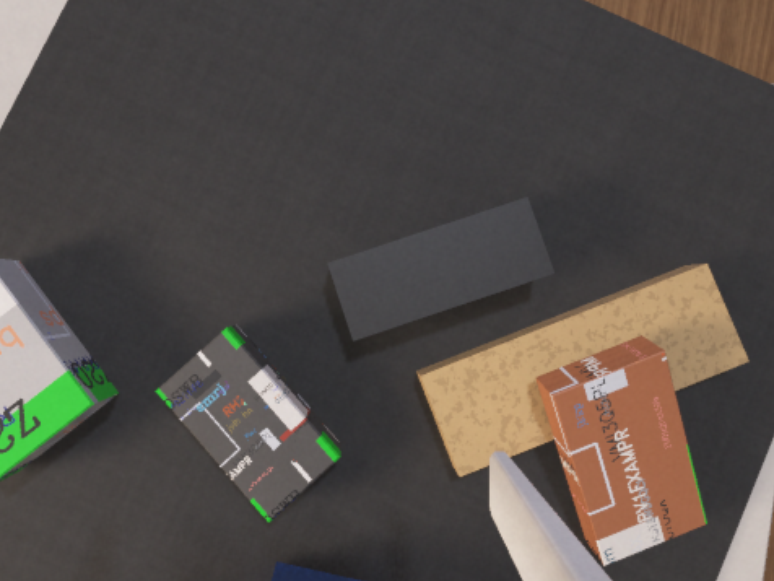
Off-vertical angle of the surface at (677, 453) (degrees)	71
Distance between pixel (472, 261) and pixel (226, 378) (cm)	11
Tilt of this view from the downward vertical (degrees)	4
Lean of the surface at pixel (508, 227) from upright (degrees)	90
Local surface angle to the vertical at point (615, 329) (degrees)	90
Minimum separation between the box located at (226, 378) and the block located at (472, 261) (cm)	3
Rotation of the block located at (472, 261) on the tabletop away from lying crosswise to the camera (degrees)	19
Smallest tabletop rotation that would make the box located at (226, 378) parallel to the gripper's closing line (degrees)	49
